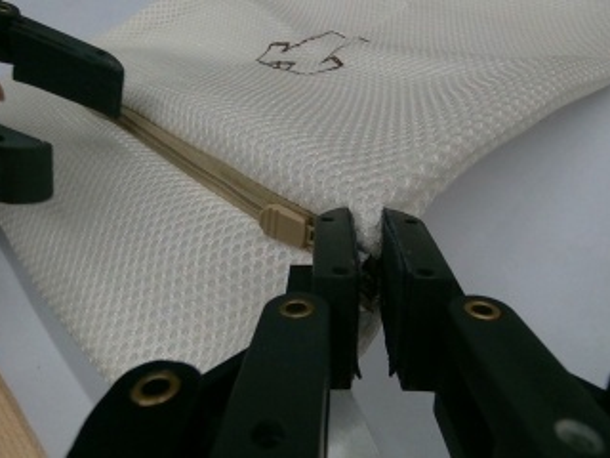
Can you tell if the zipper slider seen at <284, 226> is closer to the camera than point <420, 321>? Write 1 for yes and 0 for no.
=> 0
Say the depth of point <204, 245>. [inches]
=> approximately 4.9 inches
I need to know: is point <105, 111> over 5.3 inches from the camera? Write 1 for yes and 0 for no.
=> 1
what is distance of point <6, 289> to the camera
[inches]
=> approximately 7.4 inches
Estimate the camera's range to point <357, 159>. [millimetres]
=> approximately 123 millimetres
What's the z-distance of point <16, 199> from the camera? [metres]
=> approximately 0.131 metres
